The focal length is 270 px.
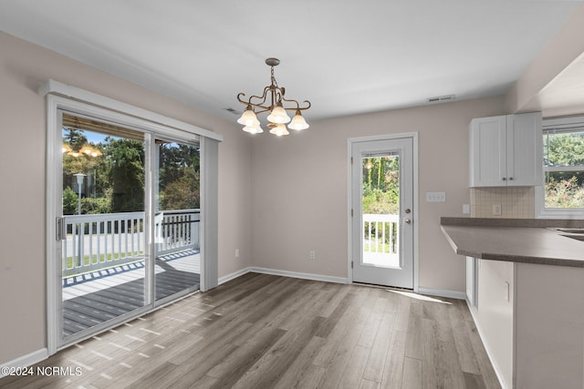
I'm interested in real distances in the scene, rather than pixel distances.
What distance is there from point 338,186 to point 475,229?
1872mm

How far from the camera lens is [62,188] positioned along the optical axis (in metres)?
2.38

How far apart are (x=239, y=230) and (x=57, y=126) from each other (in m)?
2.82

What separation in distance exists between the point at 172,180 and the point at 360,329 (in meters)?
2.80

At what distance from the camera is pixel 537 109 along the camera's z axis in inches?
110

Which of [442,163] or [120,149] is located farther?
[442,163]

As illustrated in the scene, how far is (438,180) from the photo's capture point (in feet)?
11.9

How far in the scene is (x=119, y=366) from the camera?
2096 millimetres

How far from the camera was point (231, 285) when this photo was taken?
4078 mm

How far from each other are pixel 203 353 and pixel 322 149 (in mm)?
3150

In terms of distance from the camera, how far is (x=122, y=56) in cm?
239

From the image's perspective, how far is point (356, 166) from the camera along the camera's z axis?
13.5 feet

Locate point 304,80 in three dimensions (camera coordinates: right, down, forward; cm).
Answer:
(13, -122, 292)

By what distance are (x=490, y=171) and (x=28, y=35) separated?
4429 mm

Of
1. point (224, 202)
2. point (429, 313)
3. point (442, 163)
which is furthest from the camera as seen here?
point (224, 202)

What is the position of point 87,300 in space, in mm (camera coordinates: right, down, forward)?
(-2125, 1098, 2830)

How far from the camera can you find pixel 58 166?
7.65 feet

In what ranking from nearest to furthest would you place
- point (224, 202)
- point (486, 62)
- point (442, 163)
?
point (486, 62)
point (442, 163)
point (224, 202)

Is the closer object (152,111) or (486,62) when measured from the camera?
(486,62)

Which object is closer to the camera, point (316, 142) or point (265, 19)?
point (265, 19)

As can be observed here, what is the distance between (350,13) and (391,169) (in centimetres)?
247

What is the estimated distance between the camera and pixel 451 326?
2.72 metres

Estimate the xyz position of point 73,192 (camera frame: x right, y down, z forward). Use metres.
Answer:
(-1.99, -0.02, 2.48)
